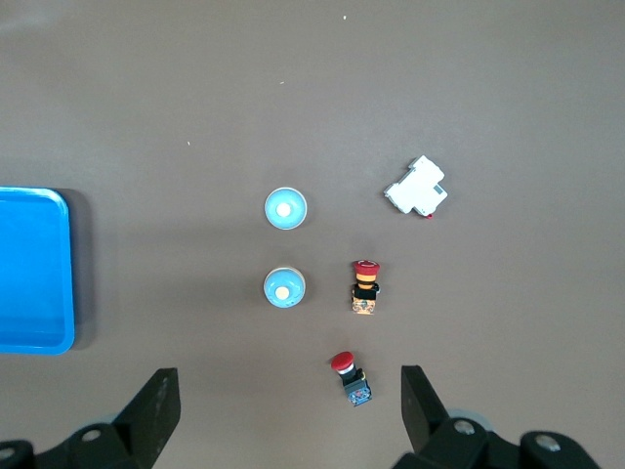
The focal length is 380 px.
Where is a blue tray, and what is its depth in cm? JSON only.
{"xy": [35, 256], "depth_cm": 60.2}
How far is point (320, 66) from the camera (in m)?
0.549
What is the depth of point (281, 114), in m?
0.560
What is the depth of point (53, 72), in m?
0.565
